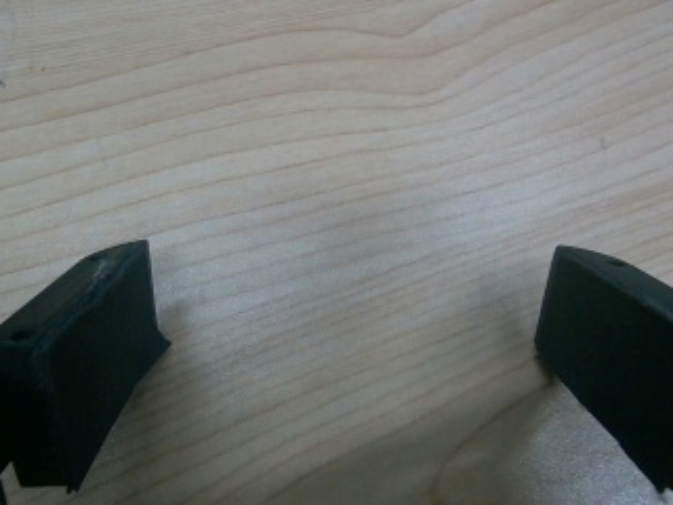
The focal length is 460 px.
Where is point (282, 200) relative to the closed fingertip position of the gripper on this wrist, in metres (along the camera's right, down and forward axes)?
(-0.015, -0.021, 0.001)

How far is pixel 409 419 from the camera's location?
9.4 cm

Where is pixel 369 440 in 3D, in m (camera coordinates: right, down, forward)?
(0.006, 0.038, 0.092)

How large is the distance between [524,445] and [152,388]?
7.7cm

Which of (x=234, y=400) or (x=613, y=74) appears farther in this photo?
(x=613, y=74)

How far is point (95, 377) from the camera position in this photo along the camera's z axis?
68mm

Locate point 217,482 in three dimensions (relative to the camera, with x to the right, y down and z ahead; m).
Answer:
(-0.023, 0.045, 0.086)

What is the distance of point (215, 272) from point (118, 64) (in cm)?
7.7

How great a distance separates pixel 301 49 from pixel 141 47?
0.162ft

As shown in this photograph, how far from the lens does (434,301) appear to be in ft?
0.348

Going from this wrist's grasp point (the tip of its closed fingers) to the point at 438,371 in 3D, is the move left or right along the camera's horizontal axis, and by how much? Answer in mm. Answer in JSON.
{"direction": "right", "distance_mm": 20}

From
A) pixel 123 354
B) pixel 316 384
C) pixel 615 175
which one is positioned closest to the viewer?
pixel 123 354

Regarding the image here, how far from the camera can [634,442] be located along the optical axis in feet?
0.231

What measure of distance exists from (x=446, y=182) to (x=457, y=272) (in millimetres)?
26

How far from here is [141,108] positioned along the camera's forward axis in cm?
12.6

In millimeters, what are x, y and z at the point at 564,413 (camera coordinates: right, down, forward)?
(47, 33, 97)

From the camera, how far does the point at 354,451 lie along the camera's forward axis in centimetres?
9.1

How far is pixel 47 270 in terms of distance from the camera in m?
0.103

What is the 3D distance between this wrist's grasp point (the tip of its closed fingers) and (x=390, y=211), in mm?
21

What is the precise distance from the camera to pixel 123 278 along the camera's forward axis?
7.5 centimetres

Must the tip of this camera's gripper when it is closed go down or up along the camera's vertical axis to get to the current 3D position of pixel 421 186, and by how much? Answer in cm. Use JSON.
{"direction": "up", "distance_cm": 2.5}

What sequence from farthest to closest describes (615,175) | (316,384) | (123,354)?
(615,175)
(316,384)
(123,354)

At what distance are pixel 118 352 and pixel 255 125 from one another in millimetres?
74

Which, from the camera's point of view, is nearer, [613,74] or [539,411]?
[539,411]

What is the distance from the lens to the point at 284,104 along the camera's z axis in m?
0.130

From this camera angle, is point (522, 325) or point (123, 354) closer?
point (123, 354)

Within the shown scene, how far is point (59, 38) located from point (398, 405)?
5.74 inches
